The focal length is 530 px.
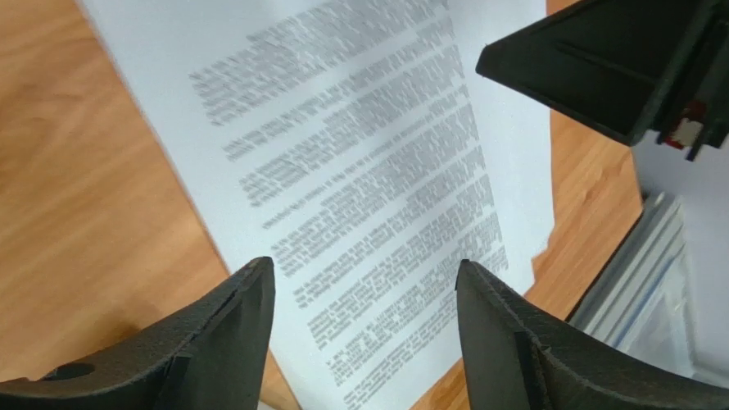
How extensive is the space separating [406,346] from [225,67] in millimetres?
207

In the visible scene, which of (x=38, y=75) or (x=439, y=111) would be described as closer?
(x=38, y=75)

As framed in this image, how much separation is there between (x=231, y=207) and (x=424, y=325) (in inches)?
6.45

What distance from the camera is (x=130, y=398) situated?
0.203 feet

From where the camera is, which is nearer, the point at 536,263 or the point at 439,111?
the point at 439,111

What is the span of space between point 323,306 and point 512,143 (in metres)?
0.180

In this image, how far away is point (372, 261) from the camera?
0.312 meters

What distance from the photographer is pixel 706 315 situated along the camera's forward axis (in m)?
0.673

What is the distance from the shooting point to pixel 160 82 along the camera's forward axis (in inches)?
8.60

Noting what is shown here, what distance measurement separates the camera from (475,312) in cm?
12.6

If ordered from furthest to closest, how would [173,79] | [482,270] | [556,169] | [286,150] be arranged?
[556,169], [286,150], [173,79], [482,270]

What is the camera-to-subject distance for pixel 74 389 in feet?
0.201

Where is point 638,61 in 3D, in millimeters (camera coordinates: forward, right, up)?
(200, 104, 55)

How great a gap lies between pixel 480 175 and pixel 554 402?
0.958 ft

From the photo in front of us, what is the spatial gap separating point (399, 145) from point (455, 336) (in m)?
0.148

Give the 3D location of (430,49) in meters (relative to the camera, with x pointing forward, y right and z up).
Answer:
(0.309, 0.038, 0.090)

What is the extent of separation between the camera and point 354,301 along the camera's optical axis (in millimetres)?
307

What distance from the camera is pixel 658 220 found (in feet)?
1.851

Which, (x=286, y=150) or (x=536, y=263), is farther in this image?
(x=536, y=263)

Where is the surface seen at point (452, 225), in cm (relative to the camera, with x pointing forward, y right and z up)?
(35.0, 5.8, -1.3)

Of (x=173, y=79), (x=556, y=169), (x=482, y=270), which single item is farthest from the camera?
(x=556, y=169)

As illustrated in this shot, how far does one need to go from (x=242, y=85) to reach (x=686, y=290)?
62.2cm

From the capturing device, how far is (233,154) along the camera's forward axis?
24.4 centimetres
